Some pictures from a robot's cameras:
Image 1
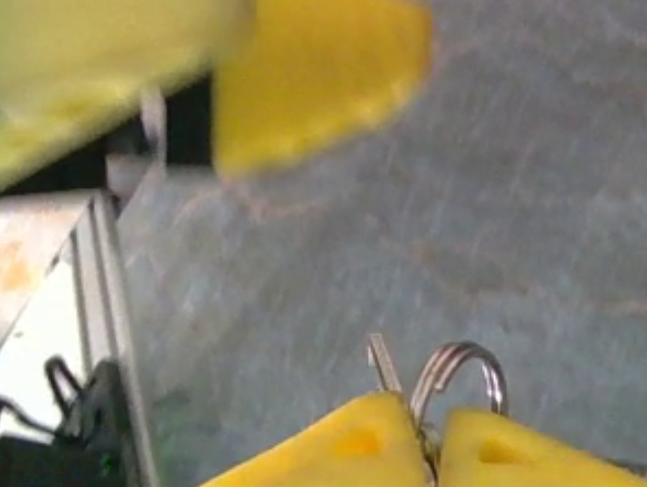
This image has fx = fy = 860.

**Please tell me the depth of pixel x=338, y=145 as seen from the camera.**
445 mm from the camera.

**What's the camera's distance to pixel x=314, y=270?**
Roughly 422 mm from the viewpoint.

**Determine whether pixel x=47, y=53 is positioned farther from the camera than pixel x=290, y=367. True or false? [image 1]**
false

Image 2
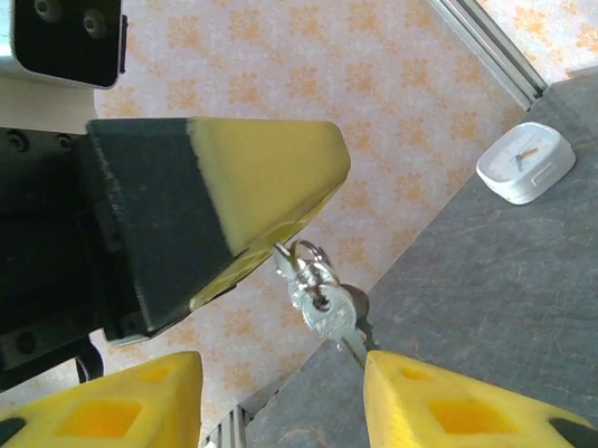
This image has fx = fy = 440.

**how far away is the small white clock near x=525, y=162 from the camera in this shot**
Maybe 511 mm.

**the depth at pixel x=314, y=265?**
Looks like 128 mm.

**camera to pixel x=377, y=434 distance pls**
About 86 mm from the camera.

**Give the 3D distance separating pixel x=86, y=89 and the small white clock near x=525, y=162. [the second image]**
About 491 mm apart.

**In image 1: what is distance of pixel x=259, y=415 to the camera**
It's roughly 415 mm from the lens.

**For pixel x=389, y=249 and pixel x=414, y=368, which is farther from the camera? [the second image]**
I think pixel x=389, y=249.

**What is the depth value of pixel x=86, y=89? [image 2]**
That's 163 mm.

